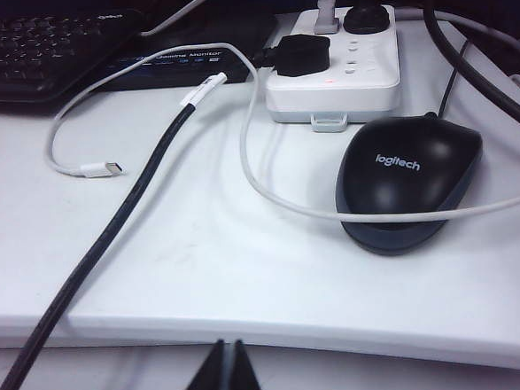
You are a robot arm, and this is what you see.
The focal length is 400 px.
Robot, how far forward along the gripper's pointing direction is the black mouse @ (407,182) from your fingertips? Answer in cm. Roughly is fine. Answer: About 9 centimeters
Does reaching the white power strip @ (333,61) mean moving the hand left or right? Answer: Right
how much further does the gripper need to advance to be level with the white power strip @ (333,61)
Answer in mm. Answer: About 239 millimeters
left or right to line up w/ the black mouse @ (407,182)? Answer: Right
